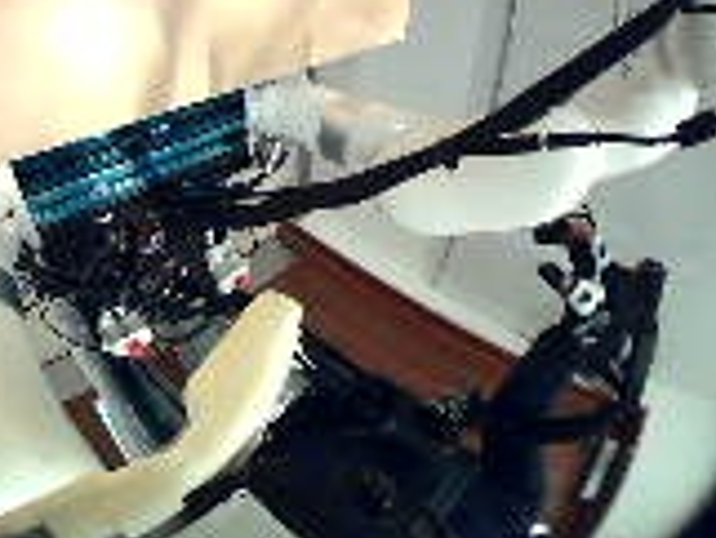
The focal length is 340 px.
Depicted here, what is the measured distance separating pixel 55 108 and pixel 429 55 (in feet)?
3.91

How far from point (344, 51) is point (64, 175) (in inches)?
18.44

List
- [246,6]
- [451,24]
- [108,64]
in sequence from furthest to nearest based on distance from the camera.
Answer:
[451,24] → [246,6] → [108,64]

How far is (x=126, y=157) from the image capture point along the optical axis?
1.108ft

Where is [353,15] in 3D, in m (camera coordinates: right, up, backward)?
(0.014, 0.399, -0.451)

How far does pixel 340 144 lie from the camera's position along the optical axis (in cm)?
40.1

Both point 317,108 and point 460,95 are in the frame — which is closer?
point 317,108

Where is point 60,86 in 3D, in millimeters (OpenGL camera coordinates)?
(-251, 126, -184)

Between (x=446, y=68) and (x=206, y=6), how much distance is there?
1.04 m

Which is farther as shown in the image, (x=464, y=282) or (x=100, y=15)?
(x=464, y=282)

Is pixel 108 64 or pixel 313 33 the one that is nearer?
pixel 108 64

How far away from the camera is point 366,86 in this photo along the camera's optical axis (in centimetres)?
125.7

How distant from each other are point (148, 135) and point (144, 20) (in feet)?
0.55

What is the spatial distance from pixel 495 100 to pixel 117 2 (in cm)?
118.0

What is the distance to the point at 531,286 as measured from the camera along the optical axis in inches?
56.89

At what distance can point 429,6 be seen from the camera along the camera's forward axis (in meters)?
0.93

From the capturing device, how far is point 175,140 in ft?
1.23

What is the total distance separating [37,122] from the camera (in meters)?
0.19

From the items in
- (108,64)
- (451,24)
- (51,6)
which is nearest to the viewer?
(51,6)

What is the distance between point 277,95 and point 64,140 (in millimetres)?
298

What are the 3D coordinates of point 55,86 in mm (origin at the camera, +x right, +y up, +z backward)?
(-254, 125, -181)

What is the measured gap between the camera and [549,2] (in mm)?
756

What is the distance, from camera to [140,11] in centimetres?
19.3
